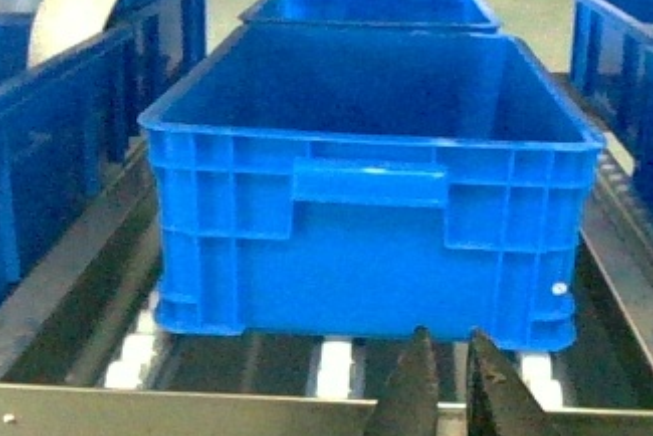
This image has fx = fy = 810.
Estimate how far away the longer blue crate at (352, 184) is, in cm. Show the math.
Real size ~ 29.6 cm
Edge pixels: (157, 175), (586, 195)
Apparent size = sqrt((586 - 157)**2 + (195 - 175)**2) = 429 px
Distance = focal length * real size / apparent size = 810 * 29.6 / 429 = 55.9 cm
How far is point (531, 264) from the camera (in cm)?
57.5
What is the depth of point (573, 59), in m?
1.360
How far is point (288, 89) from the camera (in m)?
0.958
